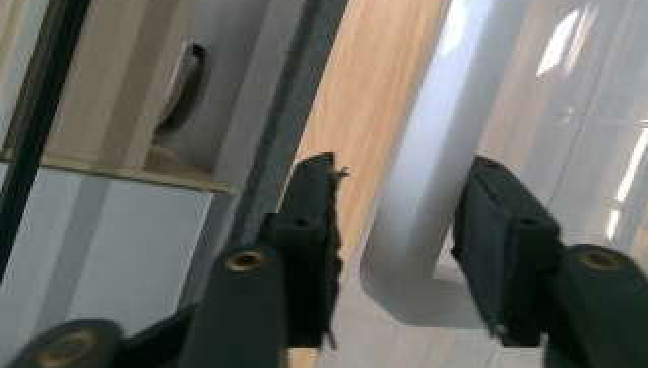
Q1. How far back from the lens is the surface at <395, 287>? A rough figure will do. Say it as you would aloud.
A1. ten centimetres

Q2. Say the depth of the surface at <110, 214>. A rough figure will do. Say it as you would aloud.
A2. one hundred thirty-three centimetres

Q3. hey which is further back, the surface at <78, 23> or the white handle at pixel <427, 145>
A3. the surface at <78, 23>

Q4. What distance separates the surface at <143, 190> from the camera? A rough figure will do. Say it as you would aloud.
A4. one hundred thirty-seven centimetres

